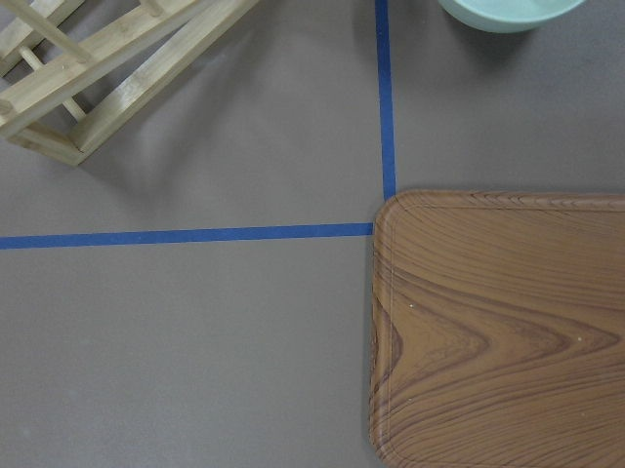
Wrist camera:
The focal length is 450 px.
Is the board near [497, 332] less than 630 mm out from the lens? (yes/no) yes
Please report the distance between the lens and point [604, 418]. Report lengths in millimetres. 324
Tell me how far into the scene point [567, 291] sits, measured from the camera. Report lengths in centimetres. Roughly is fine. 34
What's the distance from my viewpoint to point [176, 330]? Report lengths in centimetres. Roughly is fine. 36
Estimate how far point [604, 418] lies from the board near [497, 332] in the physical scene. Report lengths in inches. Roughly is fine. 4
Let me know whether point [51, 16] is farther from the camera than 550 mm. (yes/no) no
